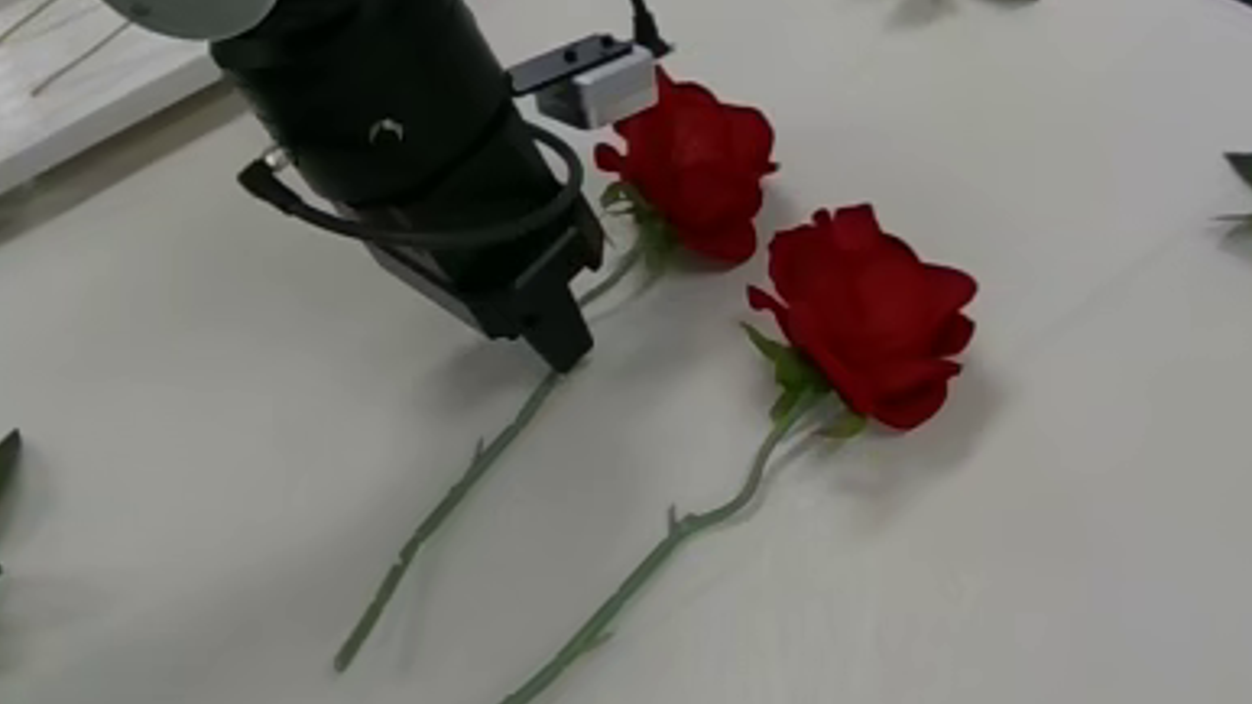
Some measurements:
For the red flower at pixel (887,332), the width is 2.4 inches.
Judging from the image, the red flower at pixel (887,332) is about 3.4 inches long.
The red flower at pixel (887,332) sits 19.2 inches from the camera.
